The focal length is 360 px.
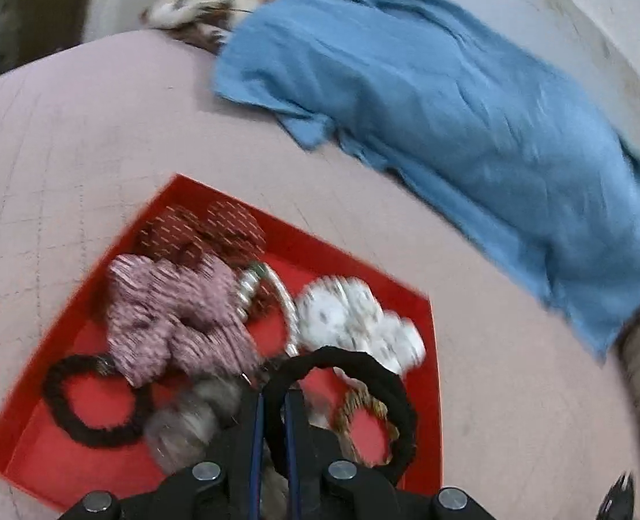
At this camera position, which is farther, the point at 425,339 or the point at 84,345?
the point at 425,339

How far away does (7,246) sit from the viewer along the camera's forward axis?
0.18 m

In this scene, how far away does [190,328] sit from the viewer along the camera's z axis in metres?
0.18

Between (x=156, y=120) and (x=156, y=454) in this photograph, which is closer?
(x=156, y=454)

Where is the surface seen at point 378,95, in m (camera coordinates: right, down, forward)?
(0.095, -0.254, 0.499)

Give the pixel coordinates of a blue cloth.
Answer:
(451, 95)

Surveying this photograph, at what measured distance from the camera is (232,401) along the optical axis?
0.15m

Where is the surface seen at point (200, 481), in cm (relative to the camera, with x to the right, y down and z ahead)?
(-2.7, 5.1, 6.7)

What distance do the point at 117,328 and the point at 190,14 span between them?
25.04 inches

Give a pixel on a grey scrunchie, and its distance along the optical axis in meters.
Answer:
[191, 418], 0.137 meters

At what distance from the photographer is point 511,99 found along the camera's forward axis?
54.7 centimetres

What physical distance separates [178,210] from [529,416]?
42.1 cm

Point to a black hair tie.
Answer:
(384, 384)

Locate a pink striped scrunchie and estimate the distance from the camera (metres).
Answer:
(168, 315), 0.172 metres

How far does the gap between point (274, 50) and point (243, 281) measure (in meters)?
0.45

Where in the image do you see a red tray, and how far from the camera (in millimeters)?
(59, 459), 117 millimeters

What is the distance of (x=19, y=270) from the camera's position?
17.4 cm

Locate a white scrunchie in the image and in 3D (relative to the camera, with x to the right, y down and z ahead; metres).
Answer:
(358,320), at (0.029, 0.044, 0.254)

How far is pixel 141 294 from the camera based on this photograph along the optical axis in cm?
16.9

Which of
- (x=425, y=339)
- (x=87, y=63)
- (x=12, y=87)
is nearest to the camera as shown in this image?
(x=425, y=339)

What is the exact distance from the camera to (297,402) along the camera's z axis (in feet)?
0.35

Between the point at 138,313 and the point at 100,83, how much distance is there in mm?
411

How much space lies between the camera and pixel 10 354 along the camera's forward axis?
138 millimetres
